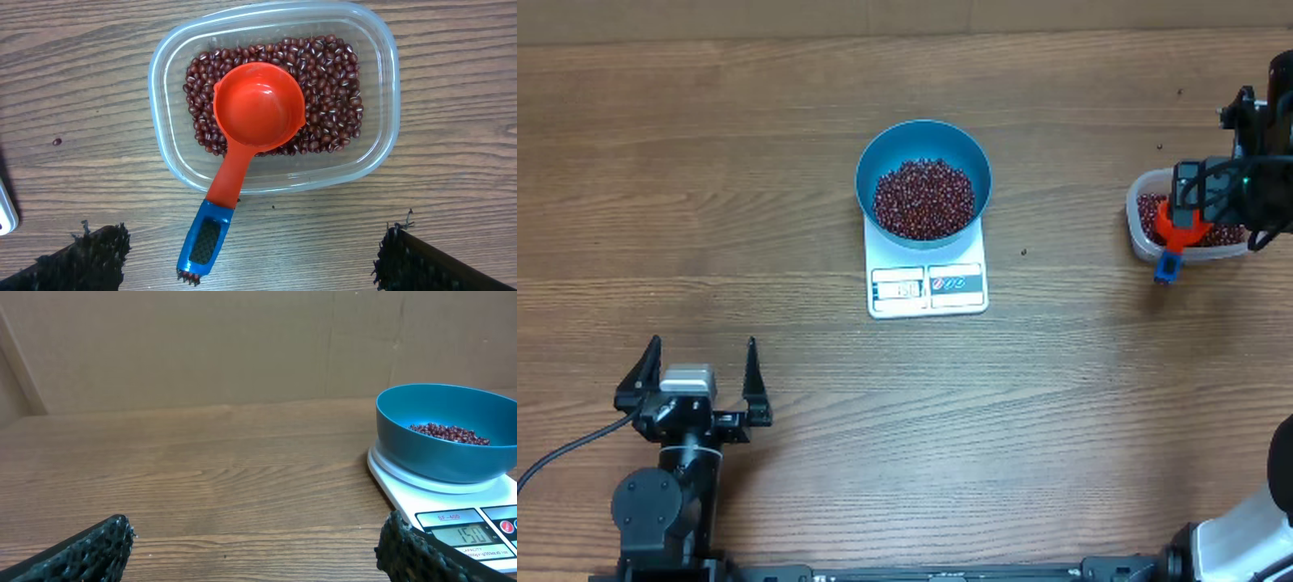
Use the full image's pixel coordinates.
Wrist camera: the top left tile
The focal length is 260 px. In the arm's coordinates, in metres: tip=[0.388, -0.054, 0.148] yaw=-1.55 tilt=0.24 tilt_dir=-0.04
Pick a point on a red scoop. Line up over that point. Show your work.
Red scoop: pixel (258, 105)
Spot straight below the gripper: (255, 173)
Offset right in the image: about 0.003 m
Offset up in the image: about 0.045 m
Image right, in the arm's axes = (cos(yaw), sin(yaw)) = (cos(-1.55), sin(-1.55)) = (0.021, -1.000)
Image up, in the arm's axes = (-sin(yaw), cos(yaw)) = (1.000, 0.021)
Move = offset right * image right + offset up * image up = 0.003 * (0.021, -1.000) + 0.045 * (1.000, 0.021) = (0.045, -0.002) m
New position = tip + move = (0.388, -0.054) + (0.045, -0.002) = (0.433, -0.056) m
Distance to move = sqrt(0.045^2 + (-0.002)^2) = 0.045 m
Lined up before moving (within 0.02 m)? 0.045 >= 0.02, so no
